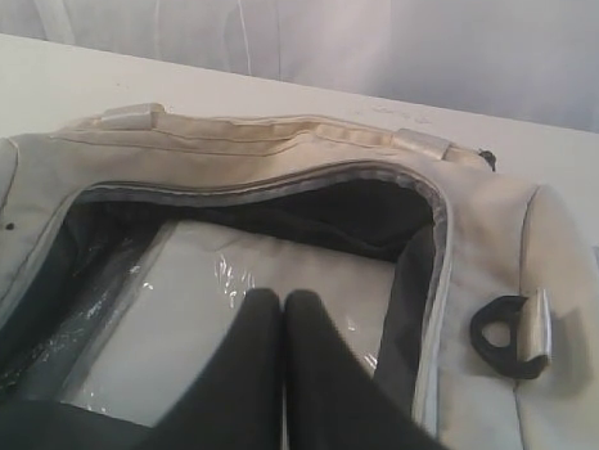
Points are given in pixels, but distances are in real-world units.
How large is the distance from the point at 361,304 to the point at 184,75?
1.599 feet

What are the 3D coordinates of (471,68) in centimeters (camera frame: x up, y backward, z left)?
(18.8, -76.0, -20.6)

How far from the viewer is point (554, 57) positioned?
2.332 ft

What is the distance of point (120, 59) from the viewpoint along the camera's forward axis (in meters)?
0.857

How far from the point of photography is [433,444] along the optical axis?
7.4cm

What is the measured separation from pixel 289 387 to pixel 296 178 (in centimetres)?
34.7

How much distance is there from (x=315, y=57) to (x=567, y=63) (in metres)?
0.310

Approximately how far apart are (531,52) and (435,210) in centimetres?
45.1

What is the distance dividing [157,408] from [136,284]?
0.102 m

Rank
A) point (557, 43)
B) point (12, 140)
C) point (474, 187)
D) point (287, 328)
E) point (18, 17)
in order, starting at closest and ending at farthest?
point (287, 328) → point (474, 187) → point (12, 140) → point (557, 43) → point (18, 17)

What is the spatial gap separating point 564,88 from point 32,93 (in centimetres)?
65.1

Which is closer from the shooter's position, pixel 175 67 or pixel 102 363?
pixel 102 363

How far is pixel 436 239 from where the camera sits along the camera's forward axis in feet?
1.104

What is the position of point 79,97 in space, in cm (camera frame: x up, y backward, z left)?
(16.3, -78.9, 28.1)

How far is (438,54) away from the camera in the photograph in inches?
30.10

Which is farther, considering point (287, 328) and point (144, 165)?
point (144, 165)

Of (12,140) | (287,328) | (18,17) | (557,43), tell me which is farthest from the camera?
(18,17)

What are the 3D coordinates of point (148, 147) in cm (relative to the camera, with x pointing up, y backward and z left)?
(6.1, -48.9, 11.8)

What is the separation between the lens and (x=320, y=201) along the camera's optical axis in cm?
45.9

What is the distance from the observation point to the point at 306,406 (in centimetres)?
8.2

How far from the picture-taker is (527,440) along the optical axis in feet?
0.808

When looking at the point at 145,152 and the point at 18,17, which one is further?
the point at 18,17

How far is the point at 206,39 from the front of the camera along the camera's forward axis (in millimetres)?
908
